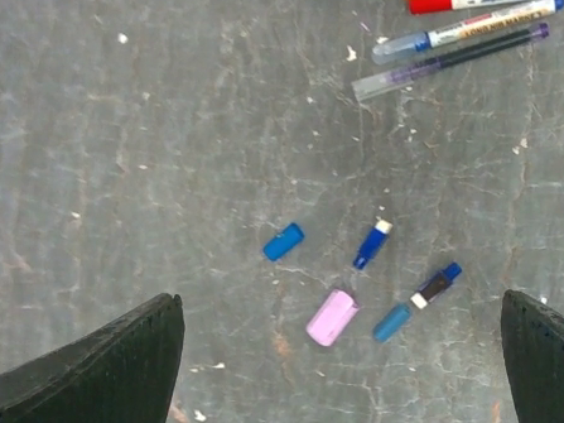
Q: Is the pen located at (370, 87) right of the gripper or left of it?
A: right
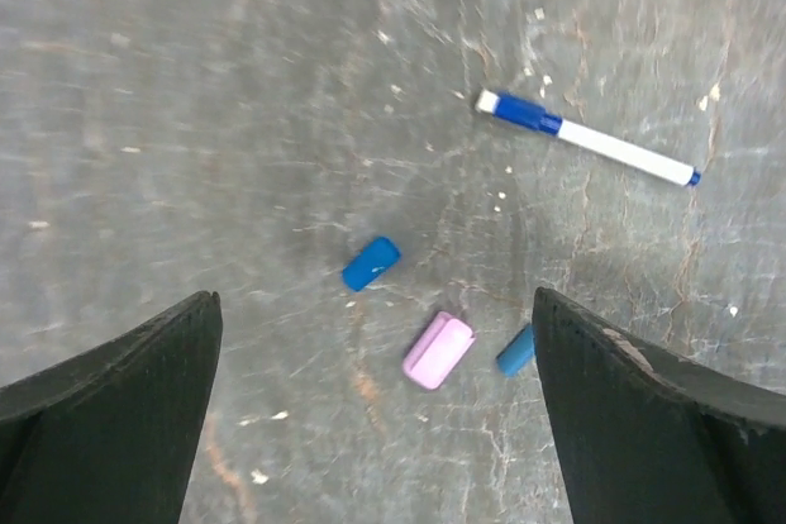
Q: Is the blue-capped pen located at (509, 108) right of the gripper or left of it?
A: right
